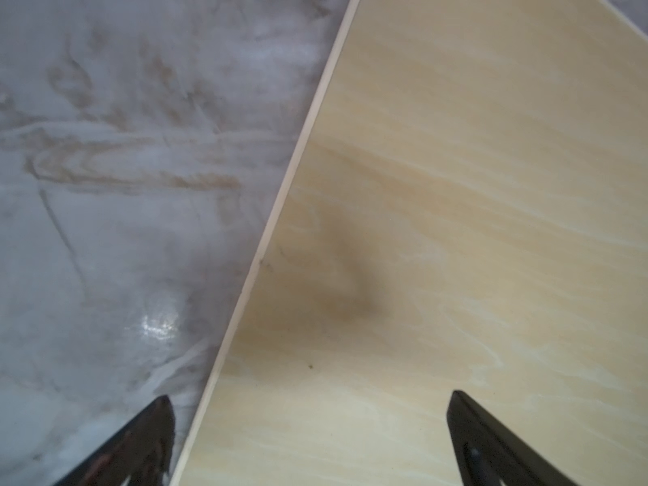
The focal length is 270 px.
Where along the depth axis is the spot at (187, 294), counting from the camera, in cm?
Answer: Maybe 11.3 cm.
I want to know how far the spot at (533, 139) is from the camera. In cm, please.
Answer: Somewhere near 14.3 cm.
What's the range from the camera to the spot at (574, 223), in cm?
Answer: Somewhere near 15.4 cm.
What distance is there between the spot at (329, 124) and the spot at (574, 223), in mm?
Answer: approx 143 mm
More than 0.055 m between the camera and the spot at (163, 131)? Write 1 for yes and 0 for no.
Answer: 1
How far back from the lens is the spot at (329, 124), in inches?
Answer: Its depth is about 4.7 in.
